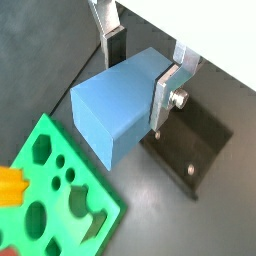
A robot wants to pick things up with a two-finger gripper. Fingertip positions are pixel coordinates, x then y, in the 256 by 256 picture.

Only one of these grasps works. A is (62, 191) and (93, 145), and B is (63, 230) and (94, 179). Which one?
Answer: B

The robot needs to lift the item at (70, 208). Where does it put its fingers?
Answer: [[81, 174], [84, 252]]

